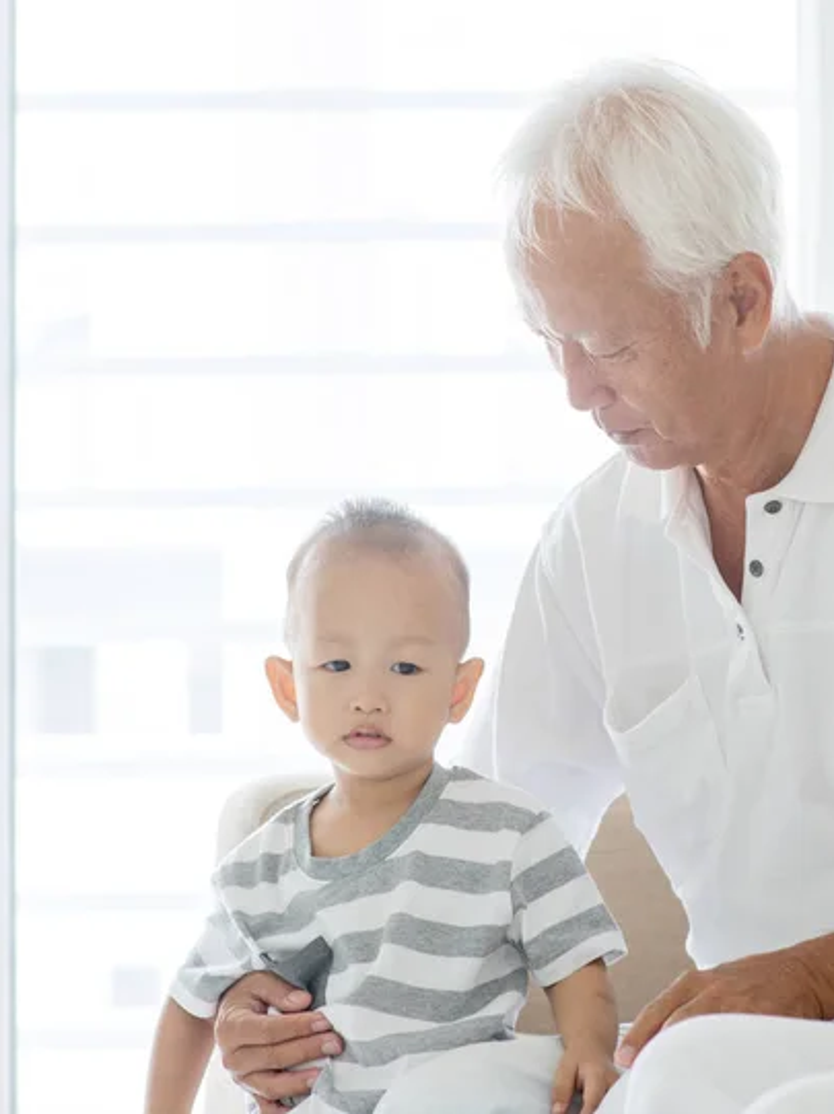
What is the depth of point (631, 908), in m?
2.643
